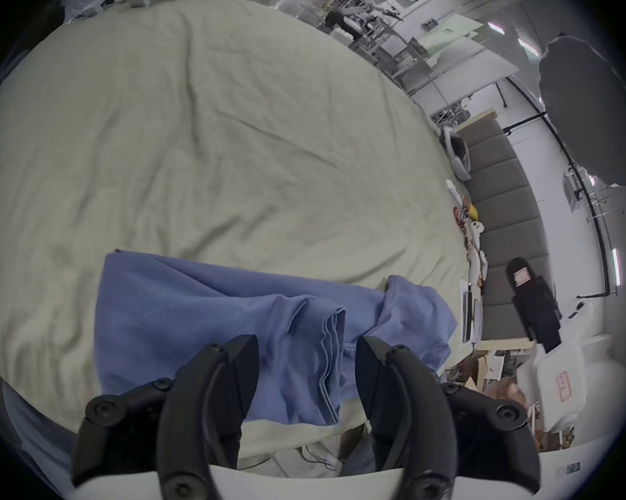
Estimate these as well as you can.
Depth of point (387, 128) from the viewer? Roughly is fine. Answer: roughly 43 centimetres
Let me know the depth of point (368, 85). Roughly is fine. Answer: roughly 47 centimetres
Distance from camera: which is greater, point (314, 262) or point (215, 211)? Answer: point (314, 262)
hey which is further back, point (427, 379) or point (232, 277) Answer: point (232, 277)
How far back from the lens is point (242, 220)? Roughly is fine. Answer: roughly 18 centimetres
